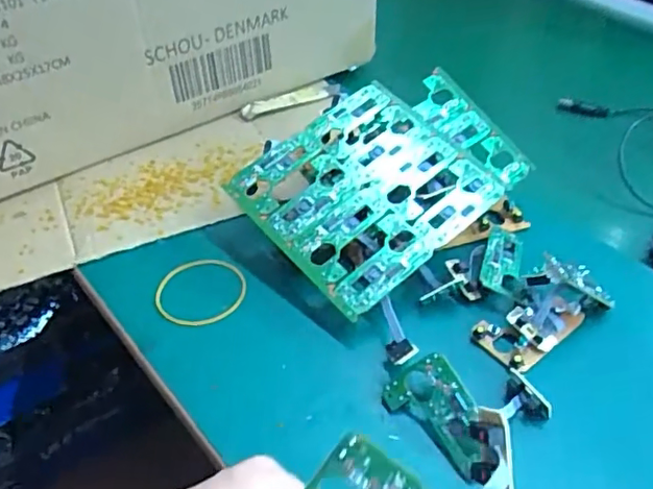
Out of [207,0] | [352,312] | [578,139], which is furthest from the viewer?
[578,139]

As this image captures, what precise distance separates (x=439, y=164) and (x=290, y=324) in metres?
0.15

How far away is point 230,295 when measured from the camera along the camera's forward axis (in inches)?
15.32

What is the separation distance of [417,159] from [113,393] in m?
0.38

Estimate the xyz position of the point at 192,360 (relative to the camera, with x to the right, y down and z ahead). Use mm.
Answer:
(-80, 70, 360)

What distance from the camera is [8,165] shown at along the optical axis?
1.453 feet

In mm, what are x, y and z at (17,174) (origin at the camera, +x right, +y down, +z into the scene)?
(-231, -52, 449)

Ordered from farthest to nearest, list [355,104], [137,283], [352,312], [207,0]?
[207,0] > [355,104] > [137,283] > [352,312]

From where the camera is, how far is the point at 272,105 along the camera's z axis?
0.54 m

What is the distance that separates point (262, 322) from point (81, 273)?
0.13 m

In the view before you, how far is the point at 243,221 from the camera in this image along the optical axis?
435mm

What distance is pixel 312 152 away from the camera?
1.375 feet

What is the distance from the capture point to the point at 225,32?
1.606ft

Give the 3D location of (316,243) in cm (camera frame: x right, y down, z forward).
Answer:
(-0.6, -0.1, 38.2)

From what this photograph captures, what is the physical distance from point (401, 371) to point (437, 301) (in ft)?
0.23

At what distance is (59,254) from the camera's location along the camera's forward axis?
16.10 inches

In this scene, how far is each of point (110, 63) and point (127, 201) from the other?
0.339 feet

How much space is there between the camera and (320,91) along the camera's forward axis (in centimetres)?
56.4

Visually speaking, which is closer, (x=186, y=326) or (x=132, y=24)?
(x=186, y=326)

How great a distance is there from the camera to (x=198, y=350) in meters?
0.36

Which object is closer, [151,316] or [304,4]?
[151,316]

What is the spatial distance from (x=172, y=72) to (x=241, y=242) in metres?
0.16

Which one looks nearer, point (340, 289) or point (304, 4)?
point (340, 289)
